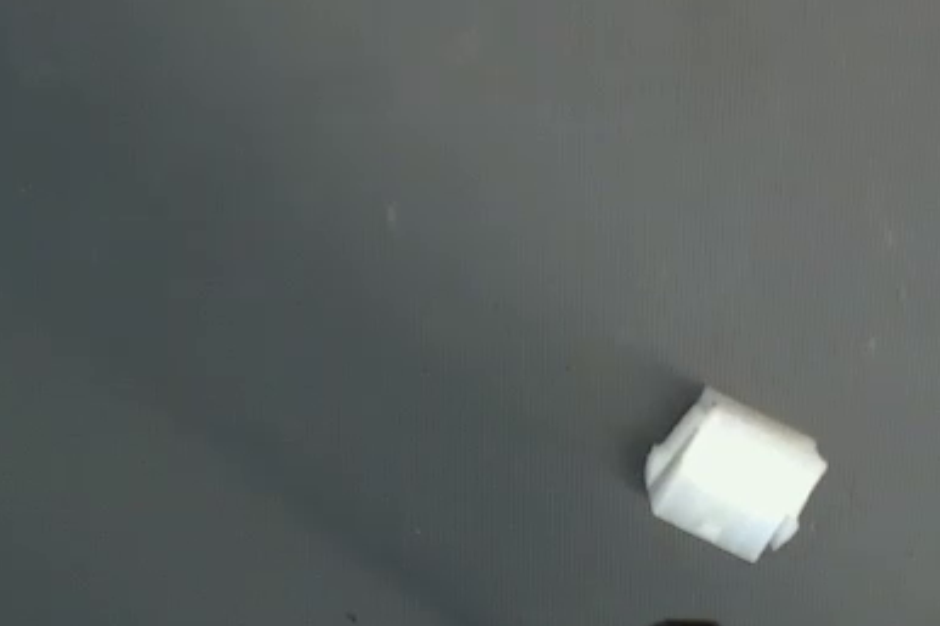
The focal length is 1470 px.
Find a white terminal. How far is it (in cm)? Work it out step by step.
Location: (732, 476)
Edge pixels: (661, 442), (800, 510)
Size in the image = √((800 - 661)² + (510 - 442)²) = 155 px
Actual size ≈ 2.9 cm
Depth = focal length × actual size / size in the image = 1470 × 2.9 / 155 = 27.5 cm
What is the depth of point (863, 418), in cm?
28.0
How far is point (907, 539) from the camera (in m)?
0.288
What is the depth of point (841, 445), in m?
0.281
